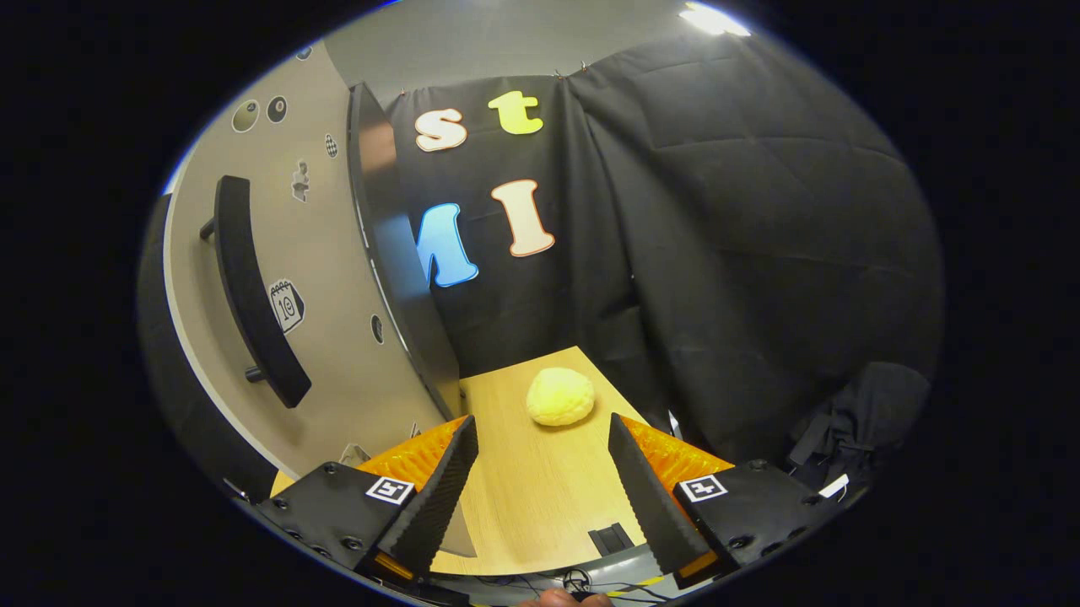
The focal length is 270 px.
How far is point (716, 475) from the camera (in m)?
0.06
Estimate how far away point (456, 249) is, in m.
0.75
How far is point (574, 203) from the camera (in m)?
0.87
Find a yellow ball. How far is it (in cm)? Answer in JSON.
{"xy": [560, 397], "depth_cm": 55.8}
